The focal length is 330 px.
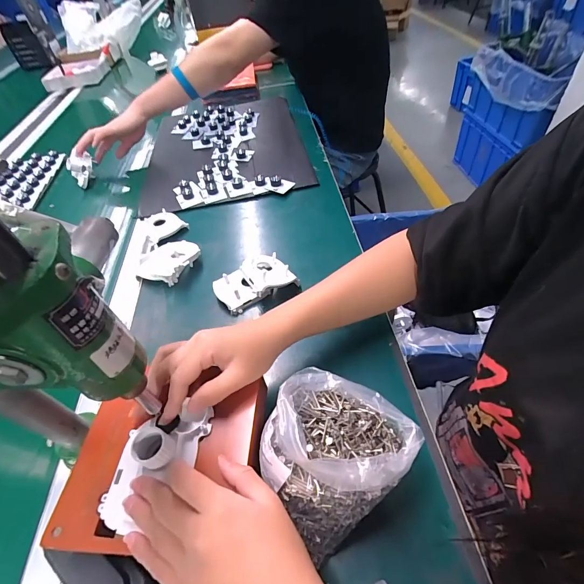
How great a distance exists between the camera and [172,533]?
223 mm

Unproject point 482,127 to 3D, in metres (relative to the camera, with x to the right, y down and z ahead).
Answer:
(0.876, -0.755, 1.536)

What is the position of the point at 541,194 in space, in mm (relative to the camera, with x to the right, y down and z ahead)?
(178, -70, 239)

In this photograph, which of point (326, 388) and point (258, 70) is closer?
point (326, 388)

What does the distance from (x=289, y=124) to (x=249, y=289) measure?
514 millimetres

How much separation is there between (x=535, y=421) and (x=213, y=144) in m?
0.788

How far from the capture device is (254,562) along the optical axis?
20.4 cm

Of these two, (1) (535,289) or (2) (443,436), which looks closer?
(1) (535,289)

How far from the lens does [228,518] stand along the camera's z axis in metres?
0.216

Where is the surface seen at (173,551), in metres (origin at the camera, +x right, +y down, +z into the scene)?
(-0.077, 0.169, 0.217)

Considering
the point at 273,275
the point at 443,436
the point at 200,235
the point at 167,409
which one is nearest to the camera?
the point at 167,409

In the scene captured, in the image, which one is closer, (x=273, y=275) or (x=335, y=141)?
(x=273, y=275)

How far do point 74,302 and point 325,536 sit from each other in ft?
0.822

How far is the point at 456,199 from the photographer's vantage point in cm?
190.0

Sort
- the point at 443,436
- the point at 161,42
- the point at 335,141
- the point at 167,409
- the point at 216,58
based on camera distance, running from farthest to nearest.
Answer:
the point at 161,42 > the point at 335,141 > the point at 216,58 > the point at 443,436 > the point at 167,409

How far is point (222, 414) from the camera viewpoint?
303 mm

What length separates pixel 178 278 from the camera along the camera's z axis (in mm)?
521

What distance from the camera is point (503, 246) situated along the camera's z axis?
27.0 cm

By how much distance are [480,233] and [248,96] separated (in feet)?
2.835

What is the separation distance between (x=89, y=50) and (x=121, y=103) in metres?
0.203

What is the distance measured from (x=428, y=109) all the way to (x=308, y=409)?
2.347 m

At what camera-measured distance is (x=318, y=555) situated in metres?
0.273

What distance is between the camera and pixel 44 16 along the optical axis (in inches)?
50.12
